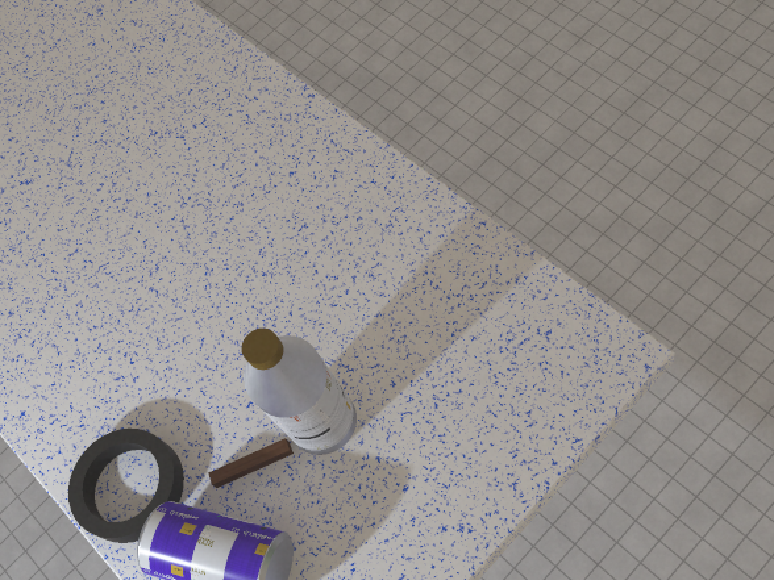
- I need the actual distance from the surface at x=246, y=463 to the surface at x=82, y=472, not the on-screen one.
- Approximately 15.9 cm
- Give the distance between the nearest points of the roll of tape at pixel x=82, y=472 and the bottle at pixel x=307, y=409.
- Approximately 10.9 cm
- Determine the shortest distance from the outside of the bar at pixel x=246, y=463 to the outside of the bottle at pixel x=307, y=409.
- Approximately 0.4 cm
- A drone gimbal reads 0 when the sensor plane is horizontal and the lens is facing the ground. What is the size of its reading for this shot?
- Approximately 29°
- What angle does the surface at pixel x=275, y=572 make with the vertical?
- Approximately 0°
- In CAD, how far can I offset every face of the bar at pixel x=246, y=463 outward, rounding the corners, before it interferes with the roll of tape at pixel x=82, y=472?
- Approximately 2.9 cm
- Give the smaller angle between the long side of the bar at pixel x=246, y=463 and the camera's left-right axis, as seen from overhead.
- Approximately 21°
